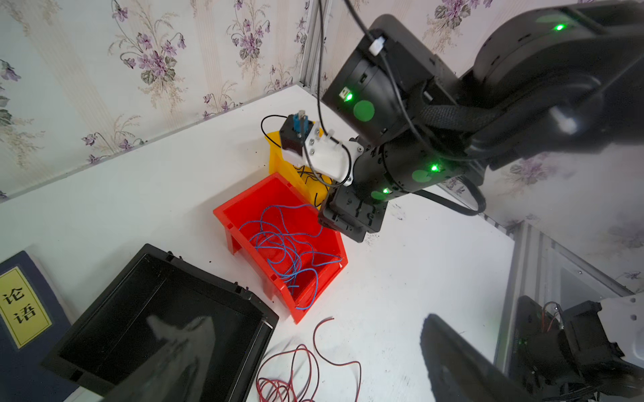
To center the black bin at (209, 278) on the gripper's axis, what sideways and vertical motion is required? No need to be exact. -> You'd move 13 centimeters to the left and 11 centimeters down.
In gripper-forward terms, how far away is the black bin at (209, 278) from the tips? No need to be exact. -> The black bin at (209, 278) is 13 centimeters ahead.
